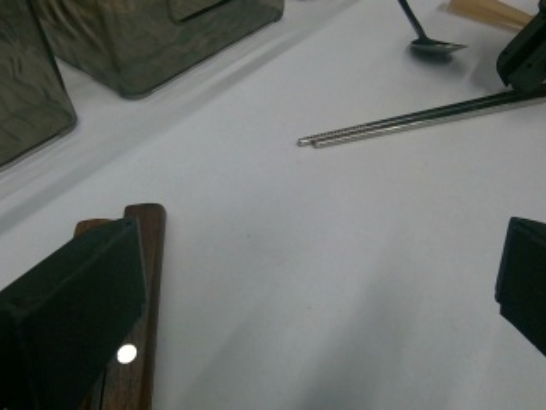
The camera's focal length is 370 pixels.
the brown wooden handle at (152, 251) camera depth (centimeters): 14.2
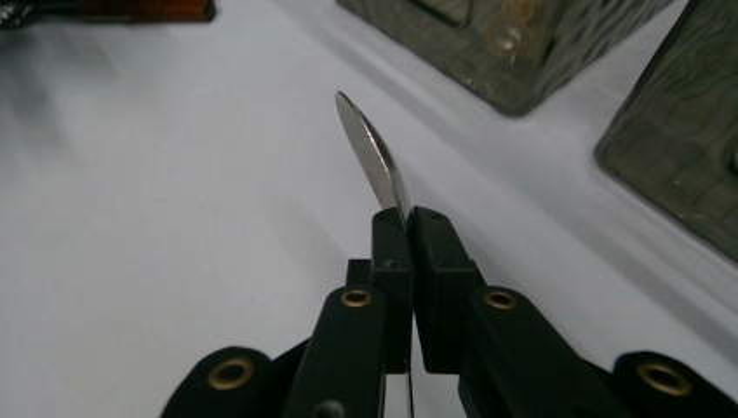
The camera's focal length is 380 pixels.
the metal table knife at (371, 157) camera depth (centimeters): 12.0
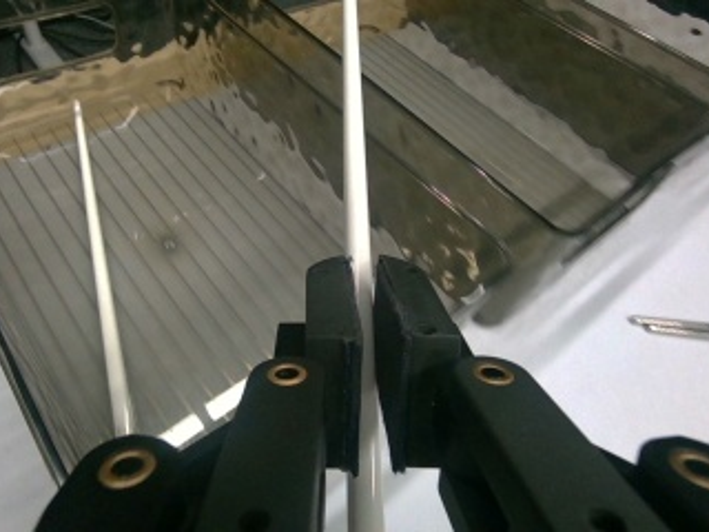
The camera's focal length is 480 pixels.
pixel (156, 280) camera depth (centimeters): 22.7
